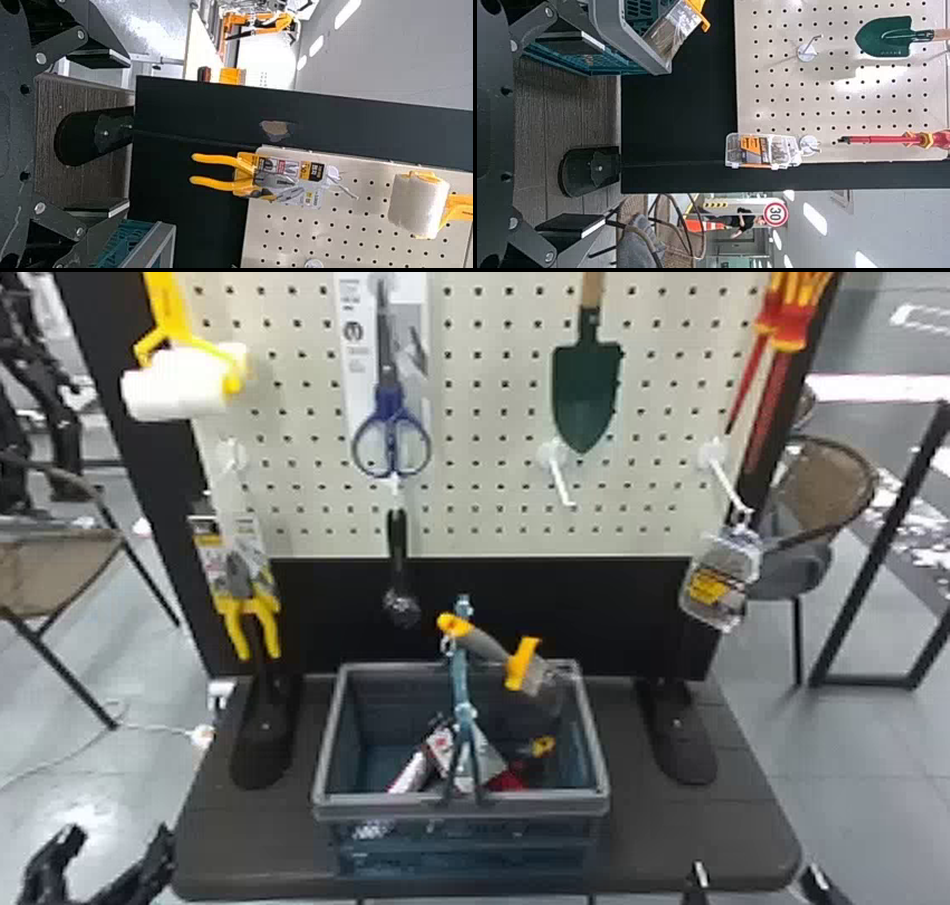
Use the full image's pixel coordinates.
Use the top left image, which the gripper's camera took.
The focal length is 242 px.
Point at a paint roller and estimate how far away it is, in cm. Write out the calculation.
Position in the image: (416, 206)
Edges: (430, 172), (430, 238)
Size in pixels = 238 − 172 = 66 px
Real size ≈ 8.9 cm
Distance from the camera = focal length × real size ÷ size in pixels = 242 × 8.9 ÷ 66 = 32.6 cm
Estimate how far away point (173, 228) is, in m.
0.388
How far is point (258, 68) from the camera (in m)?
6.790
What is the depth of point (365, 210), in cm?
43.4
